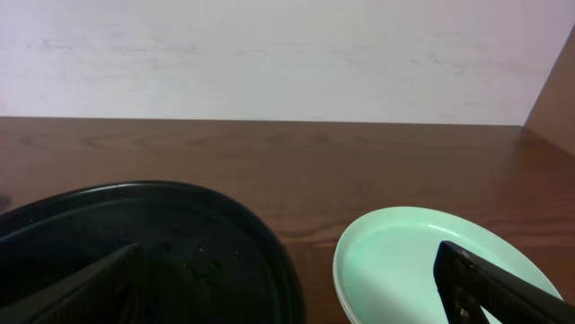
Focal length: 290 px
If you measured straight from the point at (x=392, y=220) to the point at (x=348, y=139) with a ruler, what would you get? 24.3 cm
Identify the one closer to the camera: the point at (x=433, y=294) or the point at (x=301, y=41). the point at (x=433, y=294)
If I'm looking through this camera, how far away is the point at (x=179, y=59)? 54.5 cm
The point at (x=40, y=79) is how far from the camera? 55.6 cm
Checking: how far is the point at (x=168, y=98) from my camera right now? 58.3 cm
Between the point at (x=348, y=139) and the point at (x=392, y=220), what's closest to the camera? the point at (x=392, y=220)
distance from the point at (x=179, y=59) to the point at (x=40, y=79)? 27.4 cm
